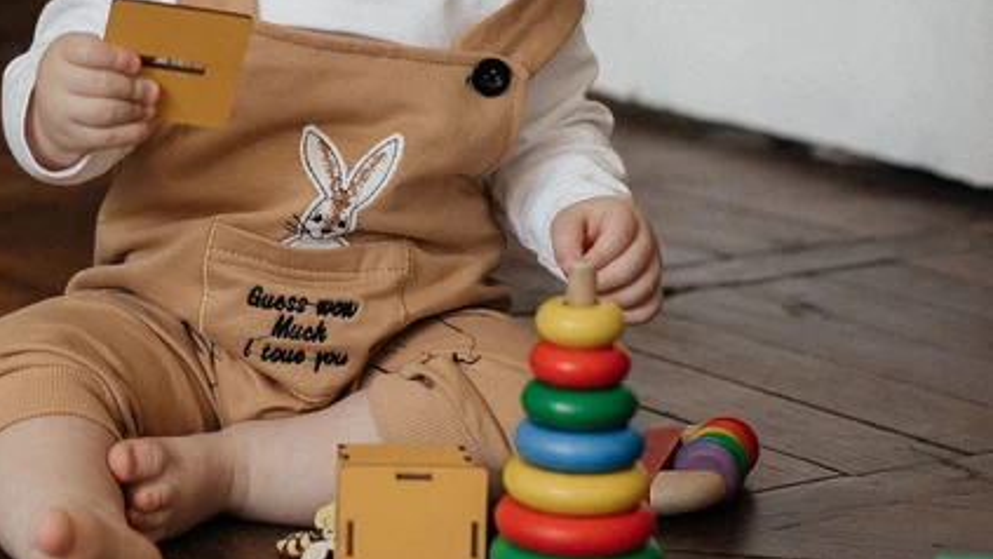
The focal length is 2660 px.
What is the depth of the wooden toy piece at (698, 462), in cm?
136.3
